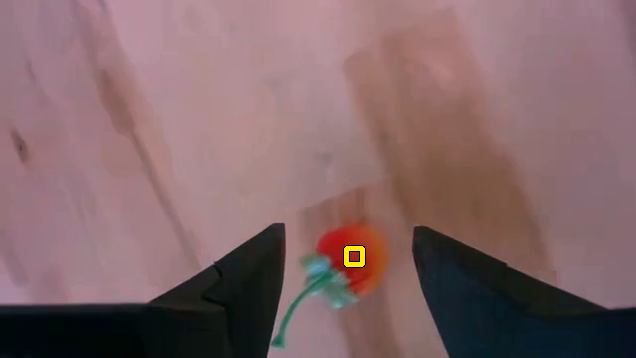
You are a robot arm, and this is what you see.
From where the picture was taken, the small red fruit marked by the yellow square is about 12.1 cm away.
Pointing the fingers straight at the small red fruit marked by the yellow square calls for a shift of 0.2 cm to the right and 1.2 cm down.
